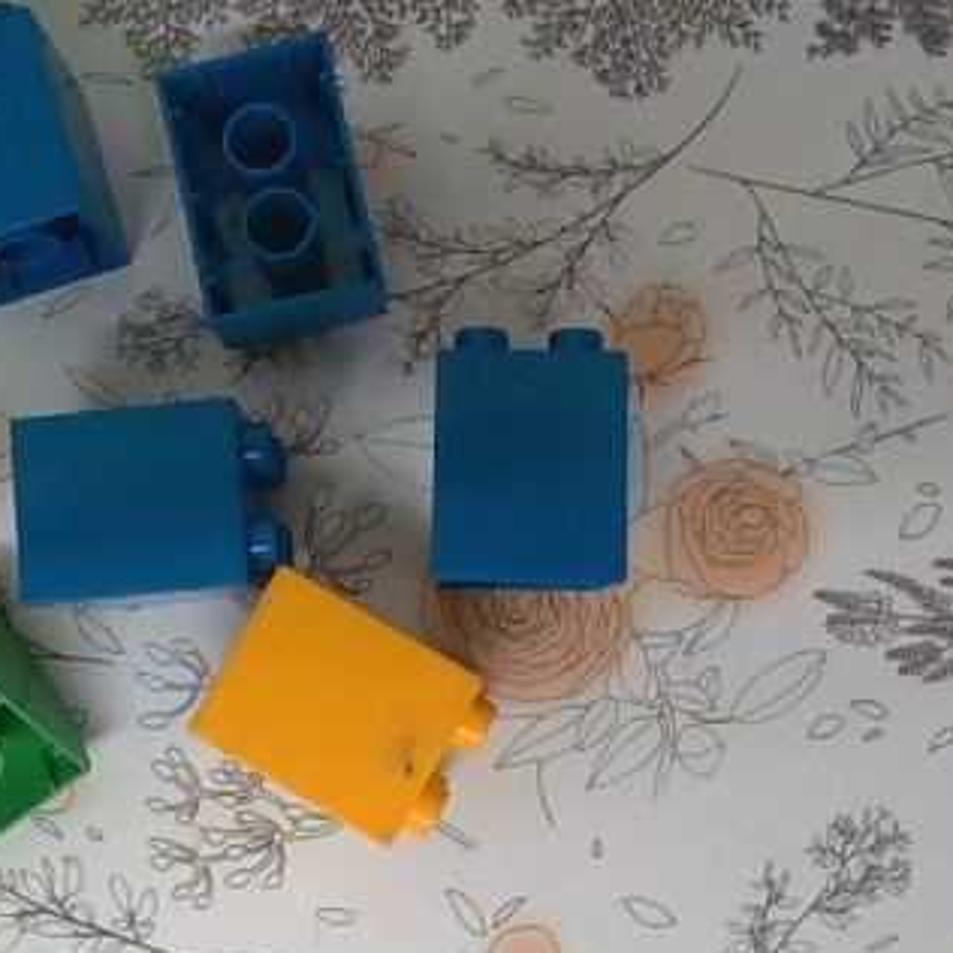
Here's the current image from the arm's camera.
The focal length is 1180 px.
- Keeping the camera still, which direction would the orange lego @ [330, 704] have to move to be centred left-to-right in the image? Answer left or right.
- Right
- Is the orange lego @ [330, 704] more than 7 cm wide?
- No
